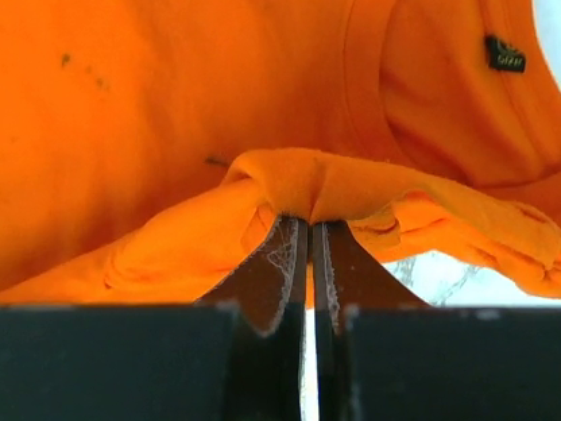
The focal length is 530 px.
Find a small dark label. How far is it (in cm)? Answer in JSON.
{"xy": [505, 60], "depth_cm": 24.1}
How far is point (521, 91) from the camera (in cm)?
24.5
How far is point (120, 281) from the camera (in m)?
0.234
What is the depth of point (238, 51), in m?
0.251
